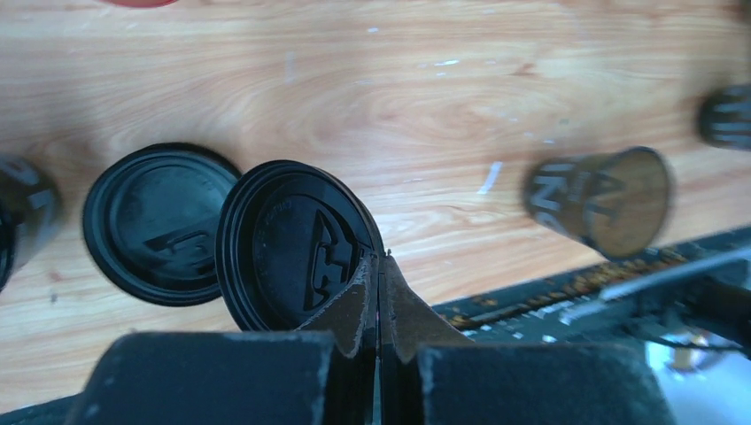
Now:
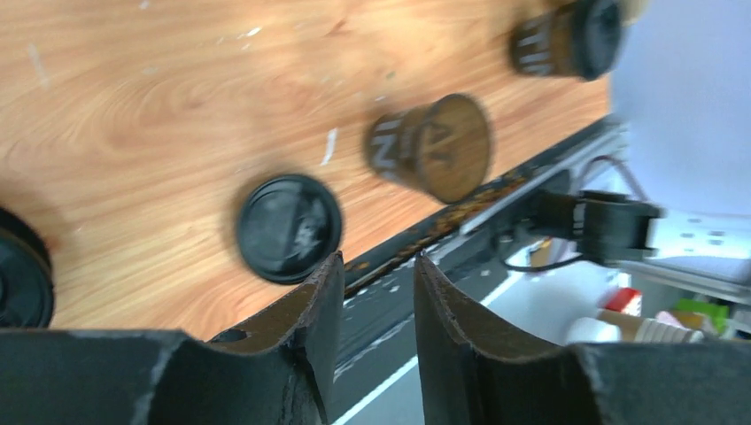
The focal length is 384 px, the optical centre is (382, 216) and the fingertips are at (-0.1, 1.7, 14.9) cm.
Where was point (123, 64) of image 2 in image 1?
[346, 74]
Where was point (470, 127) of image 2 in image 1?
[644, 187]
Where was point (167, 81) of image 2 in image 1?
[373, 92]
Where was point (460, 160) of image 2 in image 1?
[623, 219]
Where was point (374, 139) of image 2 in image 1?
[538, 178]
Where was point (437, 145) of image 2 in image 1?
[600, 198]
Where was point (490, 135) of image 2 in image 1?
[671, 198]
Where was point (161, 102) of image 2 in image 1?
[364, 109]
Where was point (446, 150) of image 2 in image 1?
[609, 206]
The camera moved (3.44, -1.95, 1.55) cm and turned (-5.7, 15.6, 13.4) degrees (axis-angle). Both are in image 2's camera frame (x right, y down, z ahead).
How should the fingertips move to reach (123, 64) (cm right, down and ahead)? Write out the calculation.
In image 1: (346, 74)
Lens distortion: small
Without the rotation = (346, 74) rotated by (5.7, -15.6, -13.4) degrees = (189, 42)
Shift in x = 189 - 123 = 66 px
Pixels from centre = 189 - 382 = -193 px
Depth = (focal length × move right - pixels from centre × move ahead) / shift = (384 × 3.44 - (-193) × 1.55) / 66 = (1320.96 - (-299.15)) / 66 = 1620.11 / 66 = 24.5 cm
Right of the camera ≈ -16.8 cm
Down from the camera ≈ -9.9 cm
Offset = (right, down, depth) - fingertips = (-16.8, -9.9, 24.5) - (-0.1, 1.7, 14.9) = (-16.7, -11.6, 9.6) cm
If I closed now, would that point be between the fingertips? no
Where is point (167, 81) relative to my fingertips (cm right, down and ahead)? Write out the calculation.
In image 1: (373, 92)
Lens distortion: small
Without the rotation = (373, 92) rotated by (5.7, -15.6, -13.4) degrees = (226, 59)
Shift in x = 226 - 167 = 59 px
Pixels from centre = 226 - 382 = -156 px
Depth = (focal length × move right - pixels from centre × move ahead) / shift = (384 × 3.44 - (-156) × 1.55) / 59 = (1320.96 - (-241.8)) / 59 = 1562.76 / 59 = 26.5 cm
Right of the camera ≈ -15.0 cm
Down from the camera ≈ -9.4 cm
Offset = (right, down, depth) - fingertips = (-15.0, -9.4, 26.5) - (-0.1, 1.7, 14.9) = (-14.9, -11.1, 11.6) cm
If I closed now, would that point be between the fingertips? no
